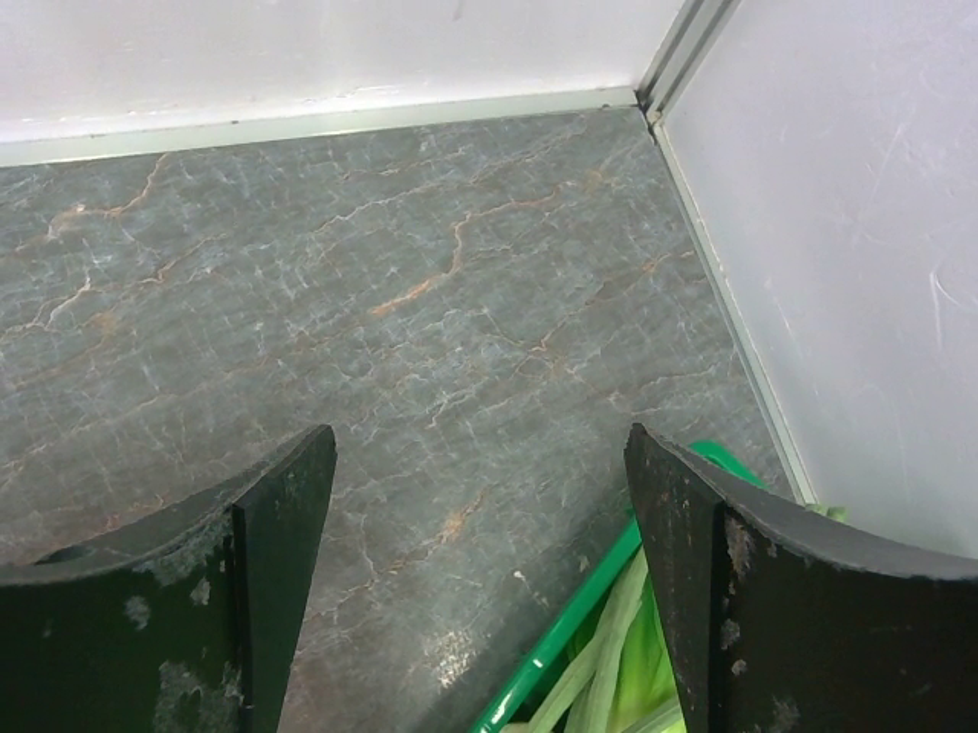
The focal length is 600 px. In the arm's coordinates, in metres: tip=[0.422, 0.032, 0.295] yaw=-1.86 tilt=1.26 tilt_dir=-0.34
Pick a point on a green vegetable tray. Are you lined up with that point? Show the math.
Green vegetable tray: at (544, 663)
Where the gripper would land if lowered vertically: (416, 541)
Gap right in the image ≈ 0.071 m
Gap up in the image ≈ -0.072 m
Image right, in the arm's axes = (cos(yaw), sin(yaw)) = (cos(-1.86), sin(-1.86)) = (-0.285, -0.958)
Image up, in the arm's axes = (-sin(yaw), cos(yaw)) = (0.958, -0.285)
Move = gap right · image right + gap up · image up = 0.071 · (-0.285, -0.958) + (-0.072) · (0.958, -0.285) = (-0.089, -0.047) m
Goal = tip + move = (0.422, 0.032) + (-0.089, -0.047) = (0.333, -0.015) m
Length of the move = √((-0.089)² + (-0.047)²) = 0.101 m
Lined up (within 0.02 m)? 0.101 ≥ 0.02, so no
